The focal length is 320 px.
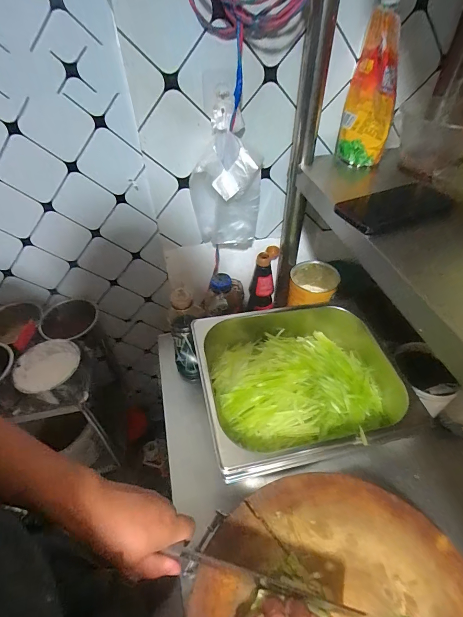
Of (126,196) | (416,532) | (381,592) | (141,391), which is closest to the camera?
(381,592)

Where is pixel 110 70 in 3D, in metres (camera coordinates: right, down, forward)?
(-0.185, -0.364, 0.498)

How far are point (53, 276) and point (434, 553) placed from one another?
0.899 m

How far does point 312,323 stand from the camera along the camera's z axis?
0.647 metres

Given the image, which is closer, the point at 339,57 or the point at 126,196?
the point at 339,57

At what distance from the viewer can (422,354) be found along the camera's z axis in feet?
1.948

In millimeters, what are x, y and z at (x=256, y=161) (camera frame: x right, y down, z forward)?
(45, -259, 571)

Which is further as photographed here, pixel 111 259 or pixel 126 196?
pixel 111 259

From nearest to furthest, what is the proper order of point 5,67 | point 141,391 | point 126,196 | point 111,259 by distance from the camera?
point 5,67, point 126,196, point 111,259, point 141,391

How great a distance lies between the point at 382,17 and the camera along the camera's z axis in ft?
1.413

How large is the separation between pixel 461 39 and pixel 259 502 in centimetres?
76.8

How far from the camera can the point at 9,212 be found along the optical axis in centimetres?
68.6

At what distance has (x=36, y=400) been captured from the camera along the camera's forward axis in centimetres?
68.9

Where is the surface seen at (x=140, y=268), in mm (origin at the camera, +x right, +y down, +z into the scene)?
(-237, -105, 848)

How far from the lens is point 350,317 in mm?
620

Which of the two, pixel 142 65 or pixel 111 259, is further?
pixel 111 259

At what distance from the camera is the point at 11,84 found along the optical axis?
0.555 meters

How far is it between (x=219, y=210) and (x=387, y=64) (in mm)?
318

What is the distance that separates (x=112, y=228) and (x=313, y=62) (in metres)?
0.518

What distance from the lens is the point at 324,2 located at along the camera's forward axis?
1.359 feet

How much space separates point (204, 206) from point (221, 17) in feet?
0.880

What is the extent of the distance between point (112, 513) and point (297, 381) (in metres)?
0.325

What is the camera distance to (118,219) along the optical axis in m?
0.743
